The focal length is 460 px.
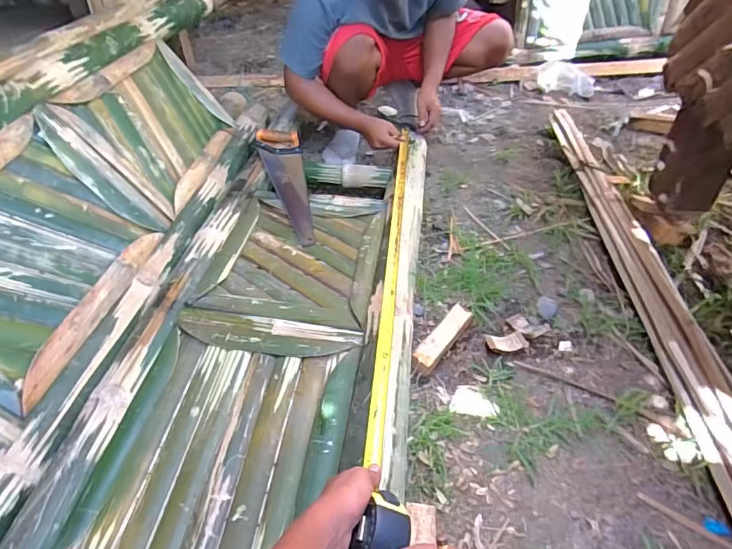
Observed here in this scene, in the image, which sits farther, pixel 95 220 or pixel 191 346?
pixel 95 220

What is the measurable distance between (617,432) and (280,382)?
0.58 metres

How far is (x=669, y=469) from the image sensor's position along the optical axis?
79.6 centimetres

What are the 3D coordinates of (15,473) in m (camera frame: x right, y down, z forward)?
(-0.511, 0.289, 0.623)

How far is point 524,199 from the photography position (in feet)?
4.47

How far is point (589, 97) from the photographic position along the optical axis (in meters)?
2.02

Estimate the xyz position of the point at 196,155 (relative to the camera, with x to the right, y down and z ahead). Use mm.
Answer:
(-469, -329, 1233)

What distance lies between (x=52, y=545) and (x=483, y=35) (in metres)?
1.59

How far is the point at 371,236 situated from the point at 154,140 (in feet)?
2.02

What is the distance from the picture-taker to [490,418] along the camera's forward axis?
2.756 feet

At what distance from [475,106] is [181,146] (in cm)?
125.1

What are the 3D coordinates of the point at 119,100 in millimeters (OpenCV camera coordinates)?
(-609, -429, 1085)

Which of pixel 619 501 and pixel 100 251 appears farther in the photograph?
pixel 100 251

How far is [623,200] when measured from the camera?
126.1 centimetres

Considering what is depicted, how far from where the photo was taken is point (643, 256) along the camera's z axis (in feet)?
3.59

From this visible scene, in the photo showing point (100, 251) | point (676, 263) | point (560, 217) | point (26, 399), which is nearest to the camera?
point (26, 399)

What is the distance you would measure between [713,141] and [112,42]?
1.42 m

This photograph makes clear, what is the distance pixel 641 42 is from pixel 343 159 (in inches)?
62.94

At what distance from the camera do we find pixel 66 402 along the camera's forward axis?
719mm

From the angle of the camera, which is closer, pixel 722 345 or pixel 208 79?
pixel 722 345

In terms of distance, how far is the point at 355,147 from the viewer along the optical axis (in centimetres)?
156.6

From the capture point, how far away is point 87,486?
62.4 cm

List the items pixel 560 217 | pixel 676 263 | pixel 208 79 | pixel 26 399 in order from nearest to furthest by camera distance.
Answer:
1. pixel 26 399
2. pixel 676 263
3. pixel 560 217
4. pixel 208 79
